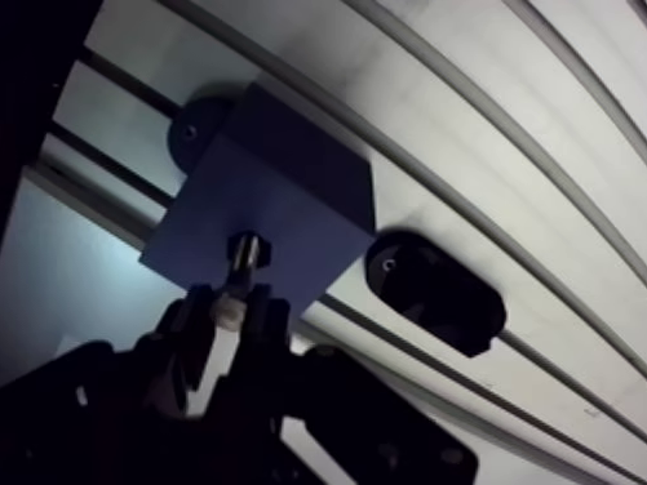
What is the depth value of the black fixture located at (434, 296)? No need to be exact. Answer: About 26 cm.
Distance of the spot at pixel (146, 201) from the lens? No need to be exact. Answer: About 27 cm.
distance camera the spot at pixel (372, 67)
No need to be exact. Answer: About 23 cm.
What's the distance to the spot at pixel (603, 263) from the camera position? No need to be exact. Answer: About 28 cm.
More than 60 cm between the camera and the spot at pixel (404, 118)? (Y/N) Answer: N.
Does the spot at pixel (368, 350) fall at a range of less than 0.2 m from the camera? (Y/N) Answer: N.
